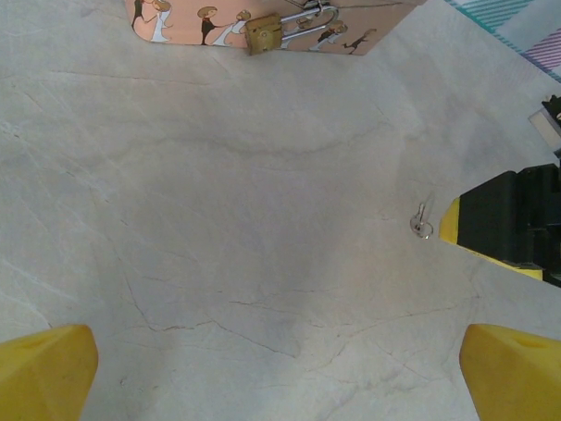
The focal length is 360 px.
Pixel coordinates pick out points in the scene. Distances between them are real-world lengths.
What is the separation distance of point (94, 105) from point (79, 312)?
0.120 m

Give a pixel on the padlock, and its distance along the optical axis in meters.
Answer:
[263, 32], 0.261 meters

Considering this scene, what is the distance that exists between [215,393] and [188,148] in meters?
0.150

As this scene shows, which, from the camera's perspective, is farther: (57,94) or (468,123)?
(468,123)

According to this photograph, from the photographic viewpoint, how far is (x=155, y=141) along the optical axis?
0.750 feet

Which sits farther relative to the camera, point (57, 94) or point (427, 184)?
point (427, 184)

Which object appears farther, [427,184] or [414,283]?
[427,184]

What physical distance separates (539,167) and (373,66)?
0.676 feet

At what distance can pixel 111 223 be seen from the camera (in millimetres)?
200

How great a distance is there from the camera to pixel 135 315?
19.3 cm

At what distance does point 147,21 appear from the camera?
0.233m

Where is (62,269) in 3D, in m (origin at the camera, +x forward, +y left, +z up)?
(0.182, 0.111, -0.030)

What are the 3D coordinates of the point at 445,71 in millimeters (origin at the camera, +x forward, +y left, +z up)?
(454, -207, 174)

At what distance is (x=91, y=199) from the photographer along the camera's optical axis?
0.199 meters

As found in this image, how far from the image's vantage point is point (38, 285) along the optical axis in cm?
17.5

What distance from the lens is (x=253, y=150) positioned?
0.265 metres

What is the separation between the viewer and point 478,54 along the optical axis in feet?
1.705

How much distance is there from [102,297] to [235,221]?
0.298 ft
